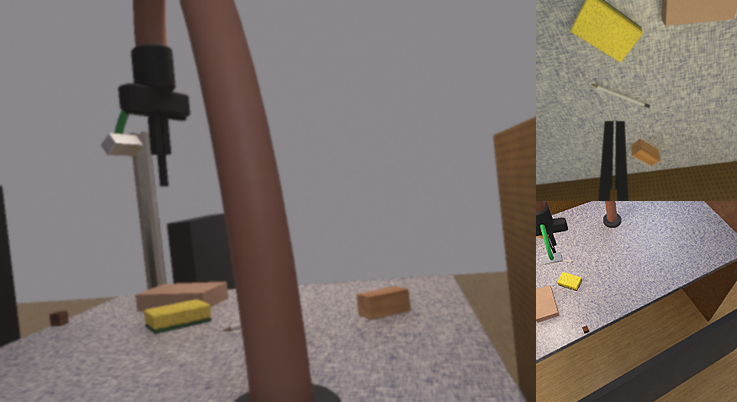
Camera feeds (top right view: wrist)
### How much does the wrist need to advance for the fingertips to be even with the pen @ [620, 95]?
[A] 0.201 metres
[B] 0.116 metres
[A]

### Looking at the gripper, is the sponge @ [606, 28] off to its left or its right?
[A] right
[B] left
[B]

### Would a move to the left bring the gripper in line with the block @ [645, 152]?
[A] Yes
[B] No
[B]

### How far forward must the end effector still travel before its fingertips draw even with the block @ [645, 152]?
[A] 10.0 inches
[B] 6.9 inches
[B]

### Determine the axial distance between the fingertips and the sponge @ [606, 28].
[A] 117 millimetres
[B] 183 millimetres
[B]

